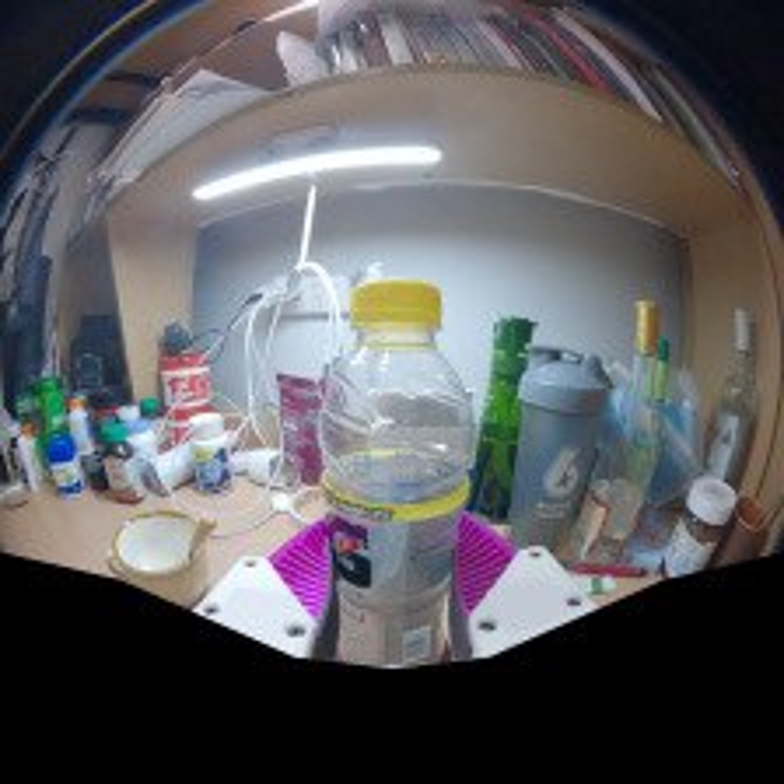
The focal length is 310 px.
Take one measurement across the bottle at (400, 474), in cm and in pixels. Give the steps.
Real size ≈ 5.0 cm
Endpoints: (323, 474), (467, 474)
Apparent size = 467 − 323 = 144 px
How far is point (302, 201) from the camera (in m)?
0.544
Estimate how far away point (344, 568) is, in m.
0.103
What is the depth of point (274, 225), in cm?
56.2
